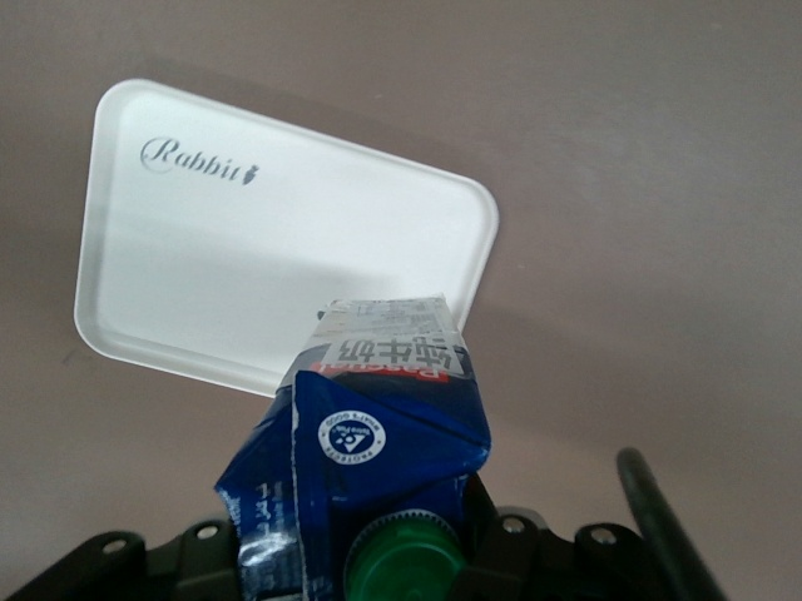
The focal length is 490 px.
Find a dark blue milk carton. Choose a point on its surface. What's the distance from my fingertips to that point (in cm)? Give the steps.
Where the fingertips would meet: at (372, 478), depth ≈ 16.4 cm
Dark blue milk carton: at (371, 438), depth ≈ 13.3 cm
Forward = object depth - fingertip depth = 13.3 - 16.4 = -3.1 cm
Right of the fingertips ≈ 0.2 cm
Down from the fingertips ≈ -2.2 cm
Total distance = √(forward² + right² + down²) = √((-3.1)² + 0.2² + (-2.2)²) = 3.8 cm
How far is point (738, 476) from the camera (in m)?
0.468
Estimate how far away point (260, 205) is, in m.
0.374
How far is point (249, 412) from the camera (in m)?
0.427
